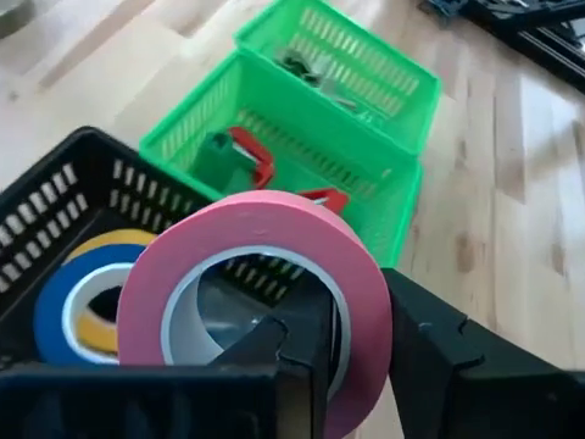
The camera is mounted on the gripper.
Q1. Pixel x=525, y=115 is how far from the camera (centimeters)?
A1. 48.3 cm.

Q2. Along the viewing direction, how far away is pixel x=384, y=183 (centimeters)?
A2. 29.5 cm.

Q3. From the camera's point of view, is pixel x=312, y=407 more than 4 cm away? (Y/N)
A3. Y.

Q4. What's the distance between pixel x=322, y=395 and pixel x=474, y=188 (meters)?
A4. 0.354 m.

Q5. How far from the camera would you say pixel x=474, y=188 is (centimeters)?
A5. 37.6 cm.

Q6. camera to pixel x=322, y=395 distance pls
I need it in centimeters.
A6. 7.4 cm.

